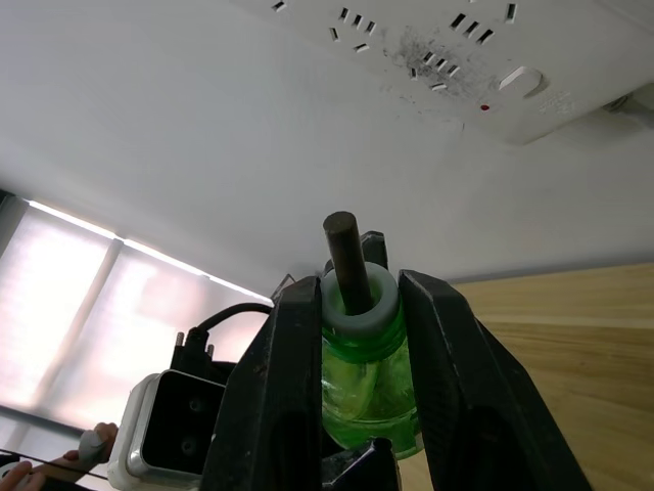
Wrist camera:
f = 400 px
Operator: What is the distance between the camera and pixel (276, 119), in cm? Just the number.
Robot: 36.5
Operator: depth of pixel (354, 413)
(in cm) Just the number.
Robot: 10.4
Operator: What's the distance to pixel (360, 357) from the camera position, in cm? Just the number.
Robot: 9.6
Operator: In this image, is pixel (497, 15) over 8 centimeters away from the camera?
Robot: Yes
